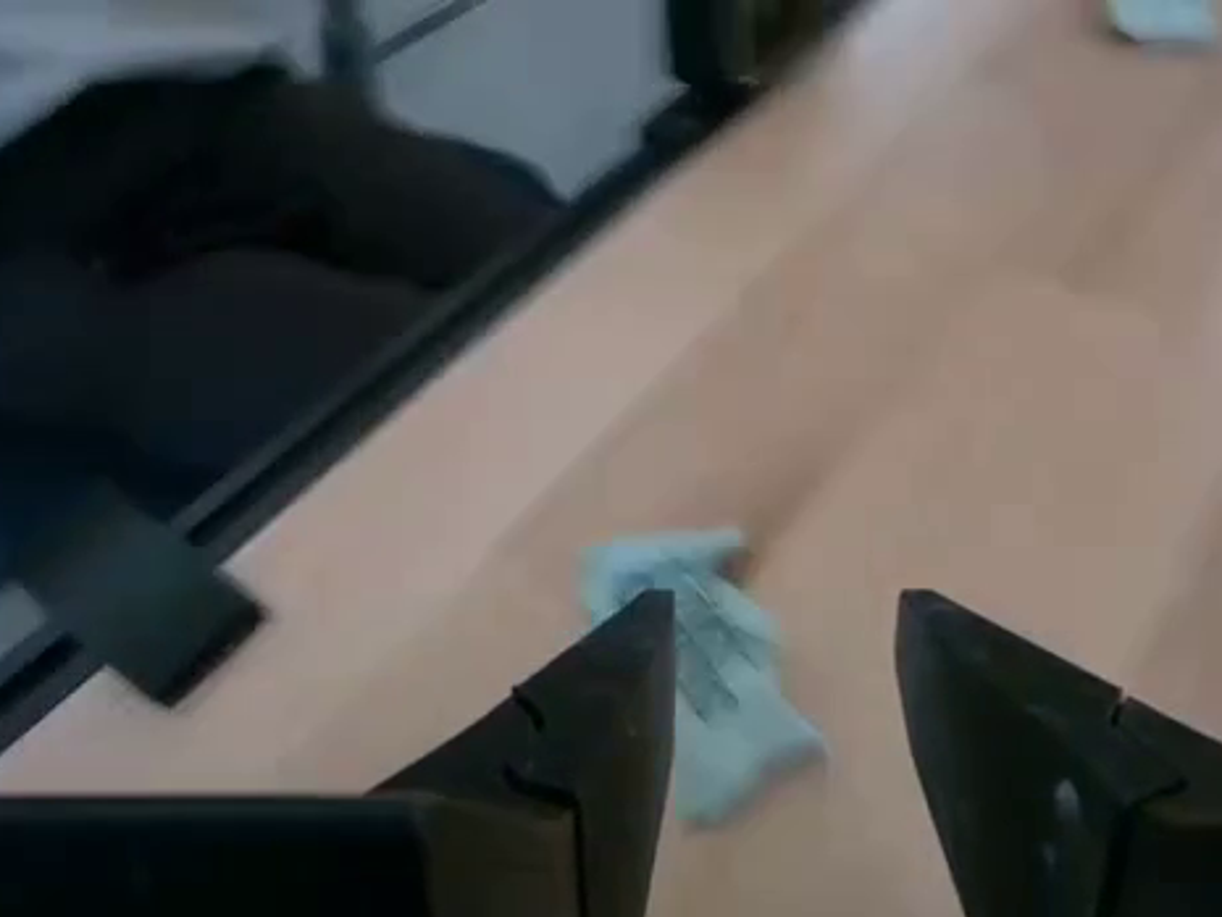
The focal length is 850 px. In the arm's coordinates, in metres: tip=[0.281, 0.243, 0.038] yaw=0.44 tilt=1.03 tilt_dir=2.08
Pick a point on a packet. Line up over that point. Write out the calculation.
Packet: pixel (702, 666)
Going straight down, the gripper lands at: (790, 749)
Error right in the picture ≈ -0.015 m
Error up in the picture ≈ 0.015 m
Picture right, in the arm's axes = (cos(yaw), sin(yaw)) = (cos(0.44), sin(0.44)) = (0.905, 0.426)
Picture up, in the arm's axes = (-sin(yaw), cos(yaw)) = (-0.426, 0.905)
Move = error right * picture right + error up * picture up = -0.015 * (0.905, 0.426) + 0.015 * (-0.426, 0.905) = (-0.020, 0.007) m
New position = tip + move = (0.281, 0.243) + (-0.020, 0.007) = (0.261, 0.250) m
Length of the move = sqrt((-0.020)^2 + 0.007^2) = 0.021 m
Already lined up (within 0.02 m)? 0.021 >= 0.02, so no
